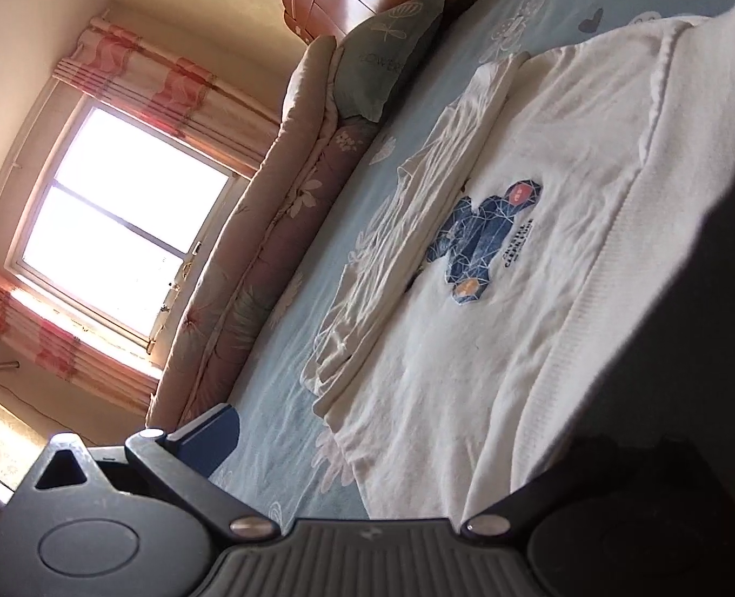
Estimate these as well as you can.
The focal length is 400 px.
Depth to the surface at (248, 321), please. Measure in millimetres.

approximately 1038 mm

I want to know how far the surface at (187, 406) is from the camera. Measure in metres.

approximately 1.062 m

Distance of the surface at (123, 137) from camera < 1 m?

nope

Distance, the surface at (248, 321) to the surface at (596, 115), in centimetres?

approximately 95.7 cm

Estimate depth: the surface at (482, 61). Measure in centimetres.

approximately 52.8 cm

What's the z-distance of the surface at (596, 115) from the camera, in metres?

approximately 0.228 m

